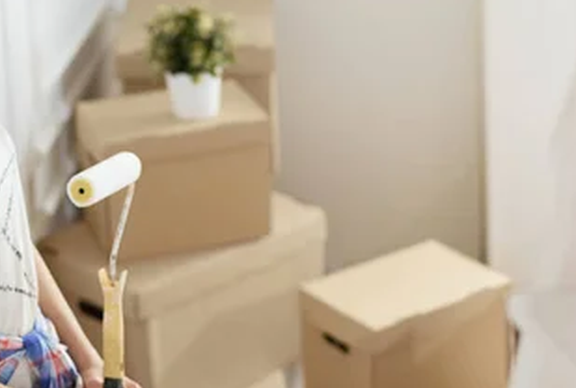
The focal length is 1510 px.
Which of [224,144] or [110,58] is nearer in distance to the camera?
[224,144]

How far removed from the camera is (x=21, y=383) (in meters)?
1.84

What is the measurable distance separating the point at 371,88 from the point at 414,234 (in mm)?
373

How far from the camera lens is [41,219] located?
2931mm

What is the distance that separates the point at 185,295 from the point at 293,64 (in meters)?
1.00

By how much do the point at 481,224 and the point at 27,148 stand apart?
126 cm

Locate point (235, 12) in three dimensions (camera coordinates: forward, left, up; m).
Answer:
(3.17, 0.11, 0.38)

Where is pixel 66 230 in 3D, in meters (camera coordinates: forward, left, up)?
(2.91, 0.43, -0.07)

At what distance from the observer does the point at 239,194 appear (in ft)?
9.13

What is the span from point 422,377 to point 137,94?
2.69 feet

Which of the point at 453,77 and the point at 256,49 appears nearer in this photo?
the point at 256,49

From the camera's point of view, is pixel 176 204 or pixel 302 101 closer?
pixel 176 204

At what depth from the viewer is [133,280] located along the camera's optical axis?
2648mm

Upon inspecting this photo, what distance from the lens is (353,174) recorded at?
361 centimetres

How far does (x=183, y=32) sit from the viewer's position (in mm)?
2763

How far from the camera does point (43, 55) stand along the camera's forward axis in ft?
9.57

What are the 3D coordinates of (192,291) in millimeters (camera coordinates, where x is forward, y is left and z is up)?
(2710, 171, -176)

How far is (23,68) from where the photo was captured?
9.03 ft

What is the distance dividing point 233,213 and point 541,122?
2.72 ft

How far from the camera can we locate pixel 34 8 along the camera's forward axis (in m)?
2.84

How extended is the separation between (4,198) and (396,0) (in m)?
1.81
